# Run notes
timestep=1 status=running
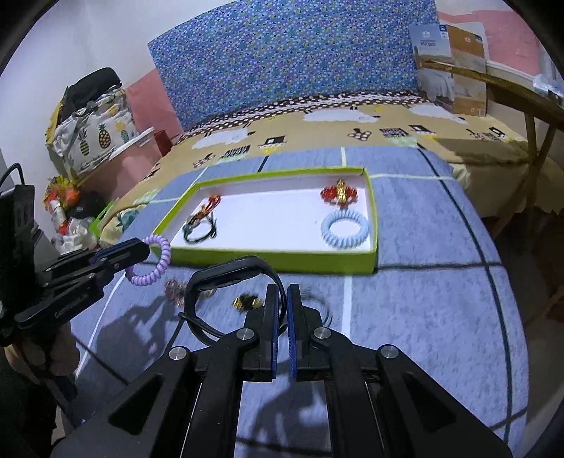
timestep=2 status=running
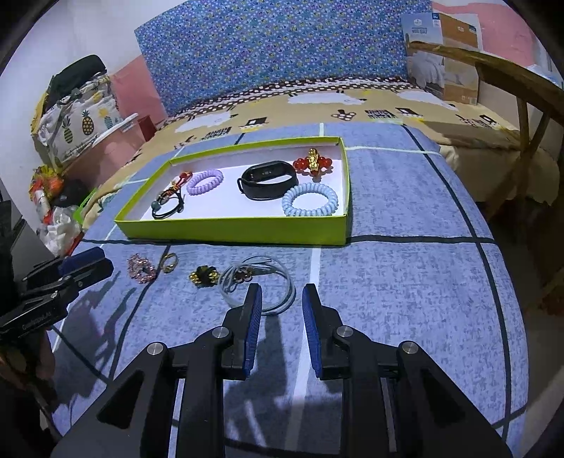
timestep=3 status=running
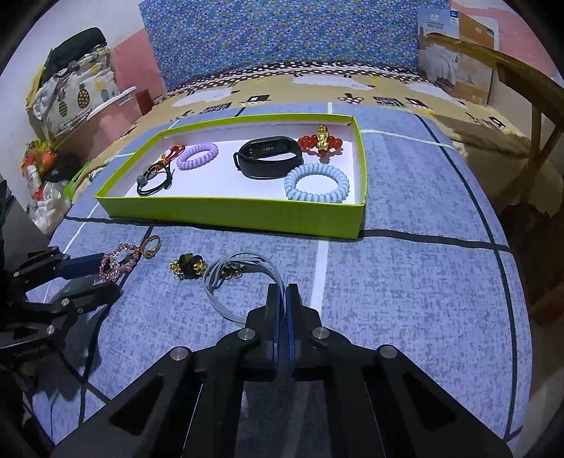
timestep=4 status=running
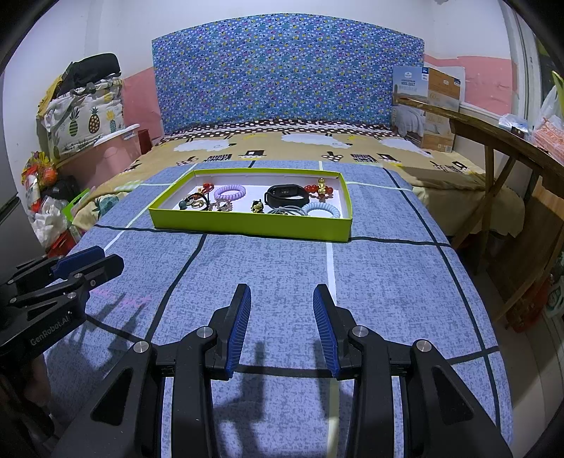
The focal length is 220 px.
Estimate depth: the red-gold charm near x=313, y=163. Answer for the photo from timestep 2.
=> 224mm
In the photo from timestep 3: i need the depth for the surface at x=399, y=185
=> 173mm
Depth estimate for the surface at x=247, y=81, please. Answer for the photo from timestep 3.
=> 839mm
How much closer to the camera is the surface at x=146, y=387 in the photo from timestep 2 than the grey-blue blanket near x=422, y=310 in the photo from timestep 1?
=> 102mm
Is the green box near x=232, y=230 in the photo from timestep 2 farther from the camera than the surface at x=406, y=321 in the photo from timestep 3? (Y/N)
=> Y
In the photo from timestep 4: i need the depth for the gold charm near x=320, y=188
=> 318mm
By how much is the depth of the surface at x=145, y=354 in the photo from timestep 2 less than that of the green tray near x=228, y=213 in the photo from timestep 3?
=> 91mm
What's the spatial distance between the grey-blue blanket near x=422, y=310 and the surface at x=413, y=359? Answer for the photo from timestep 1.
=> 43mm
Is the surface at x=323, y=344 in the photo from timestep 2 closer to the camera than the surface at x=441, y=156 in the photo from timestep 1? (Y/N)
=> Y
